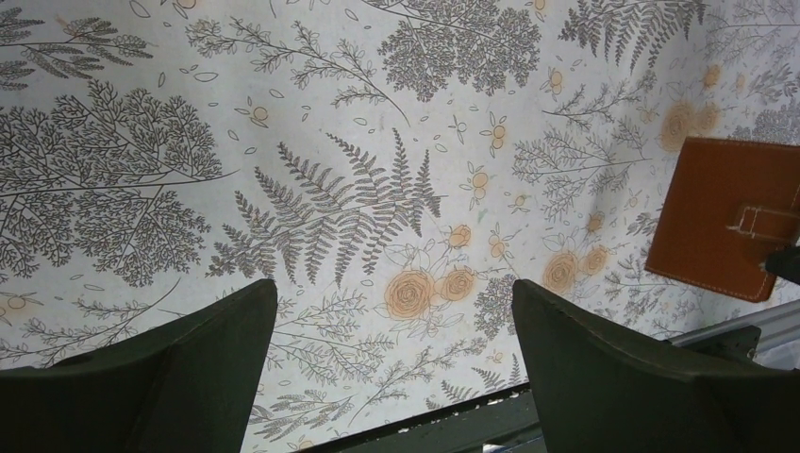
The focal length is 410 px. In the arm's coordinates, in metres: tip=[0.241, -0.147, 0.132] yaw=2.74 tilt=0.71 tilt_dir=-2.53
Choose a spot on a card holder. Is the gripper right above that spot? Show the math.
Card holder: pixel (728, 221)
Going straight down, the gripper lands at: (318, 210)
Offset right in the picture: about 0.247 m
Offset up in the picture: about -0.008 m
Picture right, in the arm's axes = (cos(yaw), sin(yaw)) = (cos(2.74), sin(2.74)) = (-0.920, 0.391)
Picture up, in the arm's axes = (-sin(yaw), cos(yaw)) = (-0.391, -0.920)
Move = offset right * picture right + offset up * picture up = 0.247 * (-0.920, 0.391) + (-0.008) * (-0.391, -0.920) = (-0.224, 0.104) m
Target = tip + move = (0.241, -0.147) + (-0.224, 0.104) = (0.017, -0.043) m
Distance to move = sqrt((-0.224)^2 + 0.104^2) = 0.247 m
Lined up (within 0.02 m)? 0.247 >= 0.02, so no
